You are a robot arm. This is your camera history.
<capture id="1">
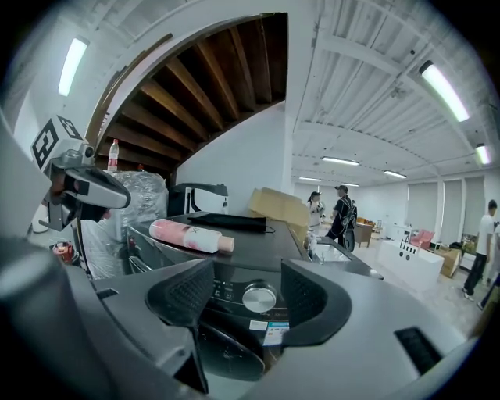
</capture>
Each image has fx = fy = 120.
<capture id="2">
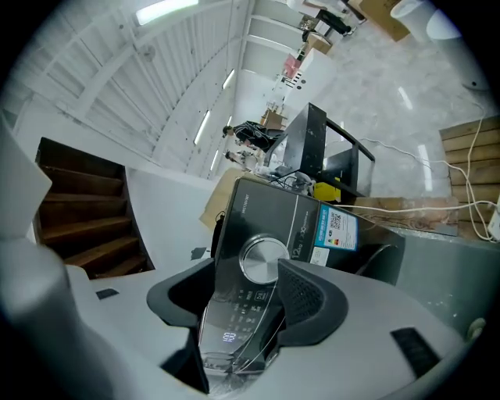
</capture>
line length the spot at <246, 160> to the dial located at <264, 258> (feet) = 9
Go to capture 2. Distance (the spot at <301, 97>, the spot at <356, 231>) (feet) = 11
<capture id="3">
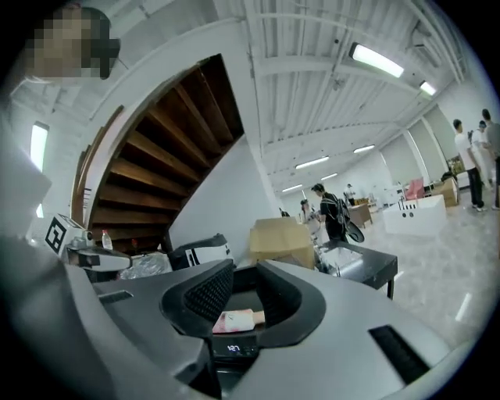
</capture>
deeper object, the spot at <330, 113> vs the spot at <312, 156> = spot at <312, 156>
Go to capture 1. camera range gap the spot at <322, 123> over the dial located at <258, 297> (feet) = 6
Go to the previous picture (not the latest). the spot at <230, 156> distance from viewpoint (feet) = 9
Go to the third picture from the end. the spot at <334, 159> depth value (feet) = 9
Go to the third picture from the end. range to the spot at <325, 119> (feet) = 6
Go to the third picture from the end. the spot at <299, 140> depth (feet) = 9
